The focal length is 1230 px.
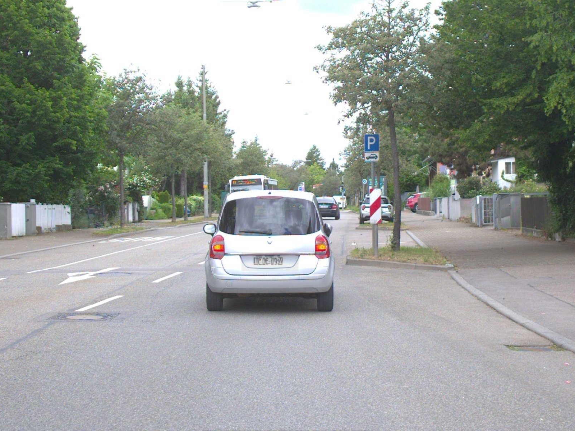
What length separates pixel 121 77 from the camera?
6434 centimetres

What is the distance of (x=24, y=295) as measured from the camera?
19698mm

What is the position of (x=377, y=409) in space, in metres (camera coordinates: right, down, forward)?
(0.65, 1.39, 8.87)

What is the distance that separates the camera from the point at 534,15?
2955 cm

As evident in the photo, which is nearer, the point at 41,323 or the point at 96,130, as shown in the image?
the point at 41,323

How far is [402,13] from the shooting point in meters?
27.6

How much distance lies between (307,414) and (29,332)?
609cm

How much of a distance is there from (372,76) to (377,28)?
222 cm

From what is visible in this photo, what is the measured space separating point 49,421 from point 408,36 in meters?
19.0

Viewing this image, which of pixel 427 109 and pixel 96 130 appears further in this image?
pixel 96 130

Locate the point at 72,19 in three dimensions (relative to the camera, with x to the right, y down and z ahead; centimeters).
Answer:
(-901, -818, 5160)

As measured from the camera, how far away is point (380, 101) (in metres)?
26.0

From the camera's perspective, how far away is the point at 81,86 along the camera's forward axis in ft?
157

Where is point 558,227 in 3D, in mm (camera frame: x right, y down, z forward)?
(7159, 310, 32552)

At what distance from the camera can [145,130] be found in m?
54.3

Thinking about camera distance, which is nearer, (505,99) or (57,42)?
(505,99)

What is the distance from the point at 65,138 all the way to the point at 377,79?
25738 mm

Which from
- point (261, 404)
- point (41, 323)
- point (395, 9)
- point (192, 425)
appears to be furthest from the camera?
point (395, 9)

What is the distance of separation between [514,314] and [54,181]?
34712 mm

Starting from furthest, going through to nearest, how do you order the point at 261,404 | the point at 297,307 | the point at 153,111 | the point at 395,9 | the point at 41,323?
the point at 153,111
the point at 395,9
the point at 297,307
the point at 41,323
the point at 261,404

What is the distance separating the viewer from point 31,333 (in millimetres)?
13718

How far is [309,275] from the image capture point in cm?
1494

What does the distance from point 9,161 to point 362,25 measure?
2311 cm
